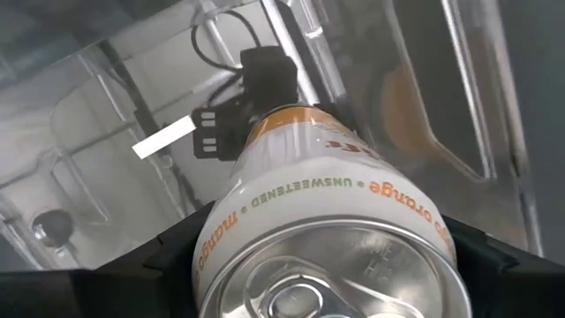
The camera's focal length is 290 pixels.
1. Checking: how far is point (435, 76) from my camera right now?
181 mm
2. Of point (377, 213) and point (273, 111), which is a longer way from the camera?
Point (273, 111)
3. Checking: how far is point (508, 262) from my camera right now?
62 mm
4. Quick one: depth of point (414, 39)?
174 mm
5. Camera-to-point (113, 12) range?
155 mm
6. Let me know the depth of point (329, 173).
68 mm
